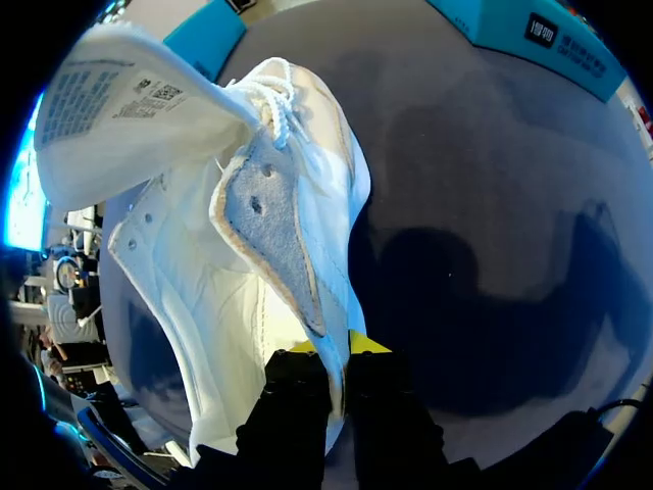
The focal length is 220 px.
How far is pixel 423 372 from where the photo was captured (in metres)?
0.134

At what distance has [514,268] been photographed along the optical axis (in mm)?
124

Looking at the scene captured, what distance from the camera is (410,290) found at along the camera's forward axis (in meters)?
0.144

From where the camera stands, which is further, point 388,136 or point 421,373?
point 388,136

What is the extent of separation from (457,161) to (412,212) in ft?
0.195

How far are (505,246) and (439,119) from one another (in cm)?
11.9

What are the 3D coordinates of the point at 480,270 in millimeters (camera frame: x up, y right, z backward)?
(-14, 101, -132)

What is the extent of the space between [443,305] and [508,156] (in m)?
0.140

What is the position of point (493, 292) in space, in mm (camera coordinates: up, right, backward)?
(-31, 113, -128)

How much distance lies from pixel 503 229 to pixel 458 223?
0.130ft

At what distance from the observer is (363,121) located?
164 mm

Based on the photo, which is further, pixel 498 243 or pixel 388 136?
pixel 388 136

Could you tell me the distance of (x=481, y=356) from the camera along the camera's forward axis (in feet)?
0.407

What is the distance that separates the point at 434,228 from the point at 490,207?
0.051 m

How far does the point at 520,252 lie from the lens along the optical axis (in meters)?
0.123

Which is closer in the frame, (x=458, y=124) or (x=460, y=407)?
(x=460, y=407)

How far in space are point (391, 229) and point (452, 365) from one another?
115 mm

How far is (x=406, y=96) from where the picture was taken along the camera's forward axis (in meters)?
0.156

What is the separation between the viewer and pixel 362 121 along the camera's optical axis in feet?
0.538

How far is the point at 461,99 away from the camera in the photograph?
0.143m

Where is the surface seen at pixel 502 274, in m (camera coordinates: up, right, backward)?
(-0.017, 0.121, -0.127)
